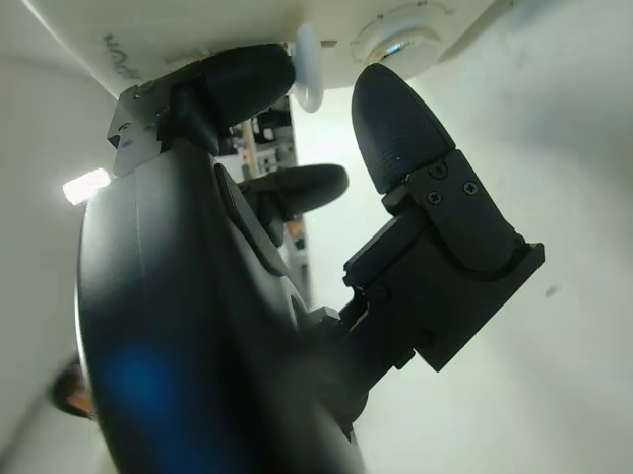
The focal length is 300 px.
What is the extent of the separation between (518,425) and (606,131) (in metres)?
0.144

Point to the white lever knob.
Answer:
[308,78]

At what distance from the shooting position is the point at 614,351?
0.100m

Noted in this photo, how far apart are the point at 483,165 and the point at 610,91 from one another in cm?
5.0

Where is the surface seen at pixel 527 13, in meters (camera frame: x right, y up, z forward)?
(0.069, 0.072, 0.095)

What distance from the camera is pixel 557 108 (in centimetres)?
9.6

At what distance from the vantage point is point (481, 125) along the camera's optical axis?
0.125 meters

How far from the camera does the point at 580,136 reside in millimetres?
92

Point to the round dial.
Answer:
[399,37]

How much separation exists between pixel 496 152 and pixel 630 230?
2.01 inches

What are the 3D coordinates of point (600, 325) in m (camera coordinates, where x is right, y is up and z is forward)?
(0.095, -0.029, 0.102)

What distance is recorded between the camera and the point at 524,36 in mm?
98

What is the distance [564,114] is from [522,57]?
0.024 meters

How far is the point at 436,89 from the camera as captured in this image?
0.141 metres

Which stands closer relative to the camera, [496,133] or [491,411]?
[496,133]

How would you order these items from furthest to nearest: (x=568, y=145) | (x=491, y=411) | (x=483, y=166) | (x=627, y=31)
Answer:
(x=491, y=411) > (x=483, y=166) > (x=568, y=145) > (x=627, y=31)

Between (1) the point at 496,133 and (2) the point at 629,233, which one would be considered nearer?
(2) the point at 629,233

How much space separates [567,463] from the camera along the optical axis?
13.1cm

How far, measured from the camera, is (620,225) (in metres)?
0.089
